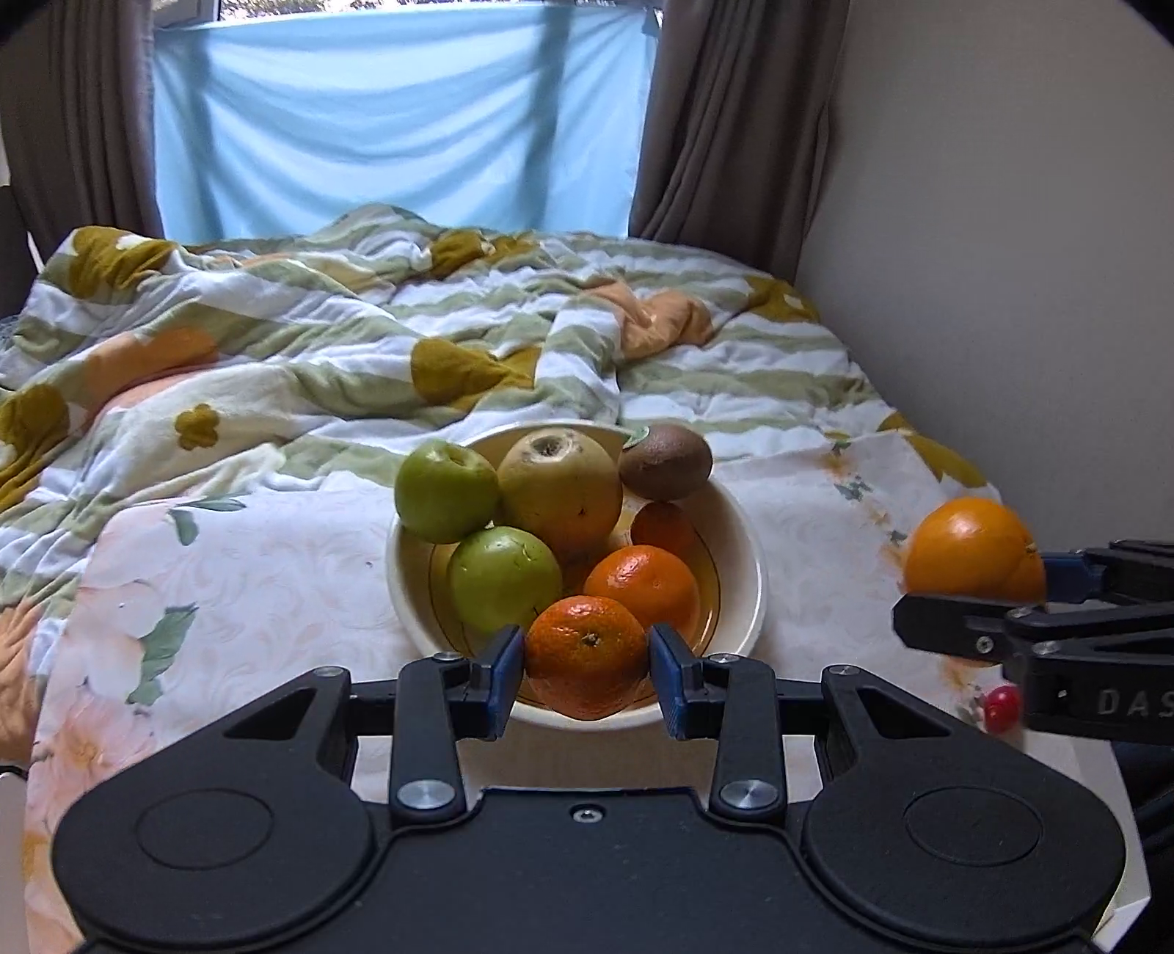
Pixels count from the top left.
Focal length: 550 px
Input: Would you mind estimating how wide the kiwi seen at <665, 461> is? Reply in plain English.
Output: A grasp on the kiwi seen at <665, 461> requires a jaw opening of about 4.7 centimeters.
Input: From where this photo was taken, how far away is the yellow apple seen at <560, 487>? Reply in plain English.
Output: The yellow apple seen at <560, 487> has a depth from the camera of 25.8 centimeters.
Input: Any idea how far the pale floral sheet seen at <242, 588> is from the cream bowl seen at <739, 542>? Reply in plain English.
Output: From the pale floral sheet seen at <242, 588> to the cream bowl seen at <739, 542> it is 27.5 centimeters.
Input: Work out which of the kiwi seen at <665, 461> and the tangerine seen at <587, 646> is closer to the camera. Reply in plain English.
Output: Of the kiwi seen at <665, 461> and the tangerine seen at <587, 646>, the shallower in depth is the tangerine.
